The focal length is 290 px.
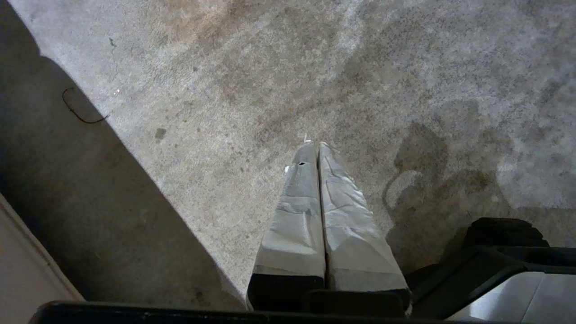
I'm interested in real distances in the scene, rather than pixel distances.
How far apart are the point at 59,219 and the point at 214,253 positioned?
0.32 meters

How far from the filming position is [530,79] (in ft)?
1.71

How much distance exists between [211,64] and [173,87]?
0.285 ft

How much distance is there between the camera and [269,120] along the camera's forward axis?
547 millimetres

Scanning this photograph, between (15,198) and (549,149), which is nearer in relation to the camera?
(549,149)

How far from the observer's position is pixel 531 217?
0.54 m

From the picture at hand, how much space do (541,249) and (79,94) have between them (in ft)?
2.54

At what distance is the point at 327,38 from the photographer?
20.91 inches

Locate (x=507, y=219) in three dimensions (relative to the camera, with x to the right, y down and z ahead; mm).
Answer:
(374, 87, 487)

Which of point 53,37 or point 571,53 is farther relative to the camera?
point 53,37

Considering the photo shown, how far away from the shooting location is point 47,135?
56.9cm

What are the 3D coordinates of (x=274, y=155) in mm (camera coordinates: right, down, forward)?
(-24, -23, 552)

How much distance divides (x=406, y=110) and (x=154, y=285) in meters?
0.60

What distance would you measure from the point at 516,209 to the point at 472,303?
33.9cm

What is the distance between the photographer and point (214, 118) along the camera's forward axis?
55.1cm

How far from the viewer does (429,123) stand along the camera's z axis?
0.53 m

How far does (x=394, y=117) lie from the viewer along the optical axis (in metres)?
0.54

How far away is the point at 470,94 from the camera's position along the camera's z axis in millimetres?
527

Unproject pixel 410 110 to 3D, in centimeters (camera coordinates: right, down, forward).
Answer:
(22.9, -10.6, 53.4)

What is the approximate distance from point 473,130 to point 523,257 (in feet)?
0.89
